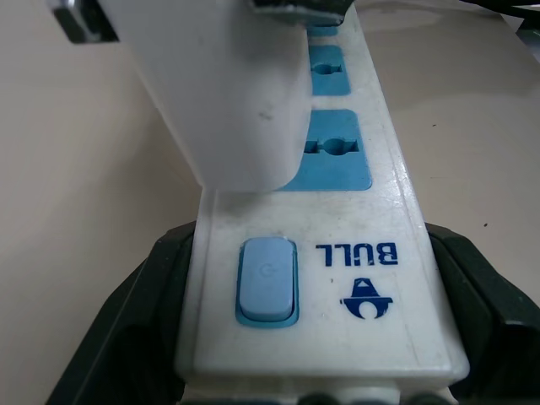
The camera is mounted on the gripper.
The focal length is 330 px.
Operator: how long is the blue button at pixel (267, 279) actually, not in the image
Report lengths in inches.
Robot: Roughly 0.7 in at its longest.
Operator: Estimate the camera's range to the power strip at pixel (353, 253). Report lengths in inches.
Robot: Depth: 2.9 in.
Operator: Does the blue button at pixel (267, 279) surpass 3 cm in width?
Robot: no
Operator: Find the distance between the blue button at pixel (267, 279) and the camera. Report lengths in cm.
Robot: I'd estimate 6.9 cm.
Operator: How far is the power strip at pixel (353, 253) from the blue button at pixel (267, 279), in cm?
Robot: I'd say 2.1 cm.
